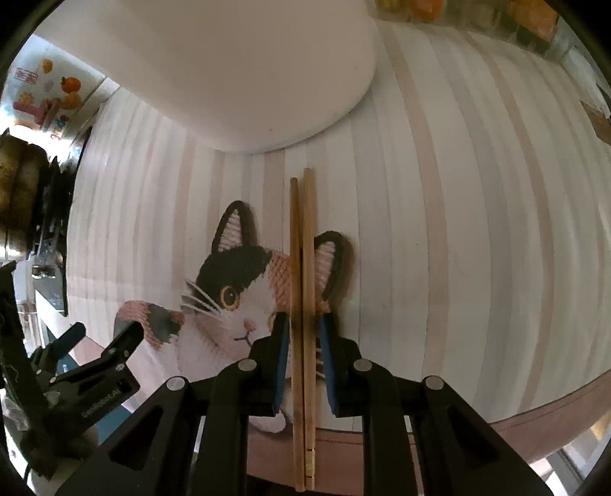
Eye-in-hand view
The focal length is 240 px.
- striped placemat pixel: column 438, row 228
